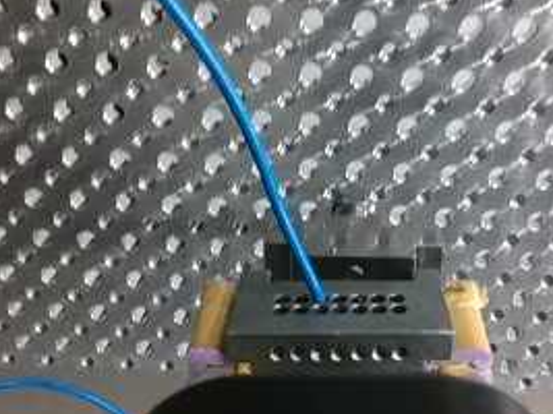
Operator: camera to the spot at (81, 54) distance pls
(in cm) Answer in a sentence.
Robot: Along the camera's viewing axis, the spot at (81, 54) is 25.4 centimeters out.
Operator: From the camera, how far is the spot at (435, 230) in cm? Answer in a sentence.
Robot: Measured from the camera, the spot at (435, 230) is 26.9 centimeters away.
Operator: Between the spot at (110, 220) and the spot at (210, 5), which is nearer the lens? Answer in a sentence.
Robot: Of the spot at (110, 220) and the spot at (210, 5), the one nearer the lens is the spot at (210, 5).
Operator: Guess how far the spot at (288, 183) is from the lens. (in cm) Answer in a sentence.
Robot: From the viewpoint of this photo, the spot at (288, 183) is 26.9 centimeters away.
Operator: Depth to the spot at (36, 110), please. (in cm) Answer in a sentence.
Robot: The spot at (36, 110) has a depth from the camera of 26.7 centimeters.
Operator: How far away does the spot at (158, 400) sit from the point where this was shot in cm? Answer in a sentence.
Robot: The estimated depth of the spot at (158, 400) from the camera is 33.3 centimeters.
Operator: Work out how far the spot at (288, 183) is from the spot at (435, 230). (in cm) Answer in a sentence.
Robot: The distance of the spot at (288, 183) from the spot at (435, 230) is about 6.8 centimeters.
